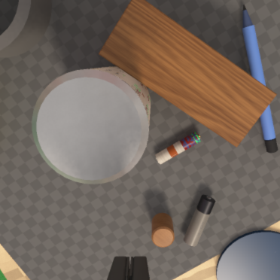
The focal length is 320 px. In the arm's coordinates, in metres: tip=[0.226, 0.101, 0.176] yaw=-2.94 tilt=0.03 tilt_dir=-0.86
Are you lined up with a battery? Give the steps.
Battery: pixel (177, 147)
Spot straight below the gripper: (140, 179)
Offset right in the picture ≈ 0.034 m
Offset up in the picture ≈ 0.035 m
Picture right, in the arm's axes = (cos(yaw), sin(yaw)) = (cos(-2.94), sin(-2.94)) = (-0.980, -0.200)
Picture up, in the arm's axes = (-sin(yaw), cos(yaw)) = (0.200, -0.980)
Move = offset right * picture right + offset up * picture up = 0.034 * (-0.980, -0.200) + 0.035 * (0.200, -0.980) = (-0.026, -0.041) m
Target = tip + move = (0.226, 0.101) + (-0.026, -0.041) = (0.200, 0.060) m
Distance to move = sqrt((-0.026)^2 + (-0.041)^2) = 0.049 m
Lined up (within 0.02 m)? 0.049 >= 0.02, so no
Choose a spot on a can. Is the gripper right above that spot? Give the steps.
Can: pixel (93, 124)
Spot straight below the gripper: (140, 179)
Offset right in the picture ≈ -0.022 m
Offset up in the picture ≈ 0.077 m
Picture right, in the arm's axes = (cos(yaw), sin(yaw)) = (cos(-2.94), sin(-2.94)) = (-0.980, -0.200)
Picture up, in the arm's axes = (-sin(yaw), cos(yaw)) = (0.200, -0.980)
Move = offset right * picture right + offset up * picture up = -0.022 * (-0.980, -0.200) + 0.077 * (0.200, -0.980) = (0.037, -0.071) m
Target = tip + move = (0.226, 0.101) + (0.037, -0.071) = (0.263, 0.030) m
Distance to move = sqrt(0.037^2 + (-0.071)^2) = 0.080 m
Lined up (within 0.02 m)? 0.080 >= 0.02, so no
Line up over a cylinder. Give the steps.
Cylinder: pixel (162, 229)
Spot straight below the gripper: (140, 179)
Offset right in the picture ≈ 0.020 m
Offset up in the picture ≈ -0.037 m
Picture right, in the arm's axes = (cos(yaw), sin(yaw)) = (cos(-2.94), sin(-2.94)) = (-0.980, -0.200)
Picture up, in the arm's axes = (-sin(yaw), cos(yaw)) = (0.200, -0.980)
Move = offset right * picture right + offset up * picture up = 0.020 * (-0.980, -0.200) + (-0.037) * (0.200, -0.980) = (-0.027, 0.032) m
Target = tip + move = (0.226, 0.101) + (-0.027, 0.032) = (0.199, 0.133) m
Distance to move = sqrt((-0.027)^2 + 0.032^2) = 0.042 m
Already lined up (within 0.02 m)? 0.042 >= 0.02, so no
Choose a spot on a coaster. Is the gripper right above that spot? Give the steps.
Coaster: pixel (262, 260)
Spot straight below the gripper: (140, 179)
Offset right in the picture ≈ 0.124 m
Offset up in the picture ≈ -0.084 m
Picture right, in the arm's axes = (cos(yaw), sin(yaw)) = (cos(-2.94), sin(-2.94)) = (-0.980, -0.200)
Picture up, in the arm's axes = (-sin(yaw), cos(yaw)) = (0.200, -0.980)
Move = offset right * picture right + offset up * picture up = 0.124 * (-0.980, -0.200) + (-0.084) * (0.200, -0.980) = (-0.138, 0.058) m
Target = tip + move = (0.226, 0.101) + (-0.138, 0.058) = (0.088, 0.159) m
Distance to move = sqrt((-0.138)^2 + 0.058^2) = 0.150 m
Lined up (within 0.02 m)? 0.150 >= 0.02, so no
